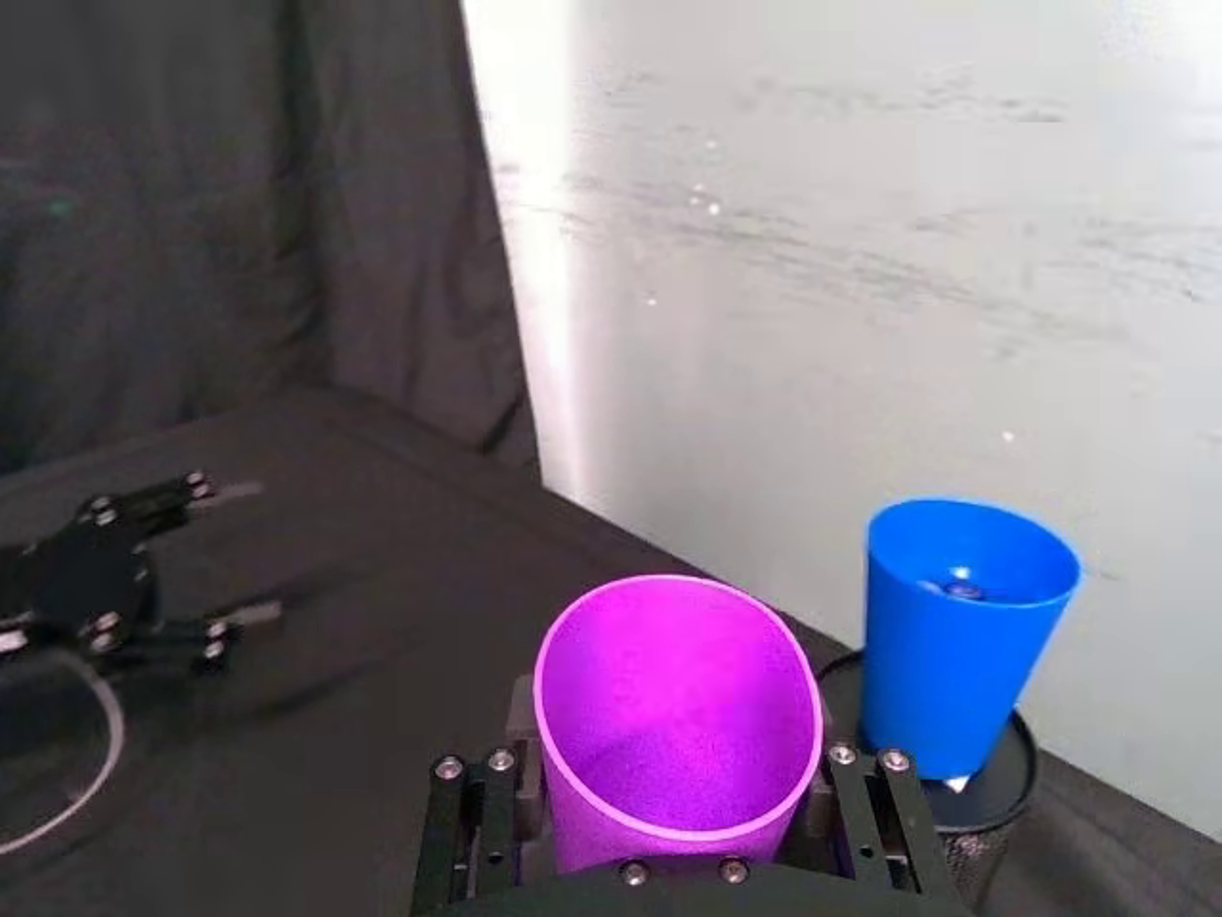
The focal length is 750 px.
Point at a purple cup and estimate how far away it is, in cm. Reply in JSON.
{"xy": [676, 696], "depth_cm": 17.1}
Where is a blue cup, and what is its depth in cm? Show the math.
Position in the image: (951, 577)
Edges: (875, 746), (997, 508)
Apparent size = √((997 − 875)² + (746 − 508)²) = 267 px
Physical size ≈ 9.3 cm
Depth = focal length × physical size ÷ apparent size = 750 × 9.3 ÷ 267 = 26.1 cm
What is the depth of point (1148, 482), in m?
0.543
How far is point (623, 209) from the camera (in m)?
0.840
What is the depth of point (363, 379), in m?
0.863
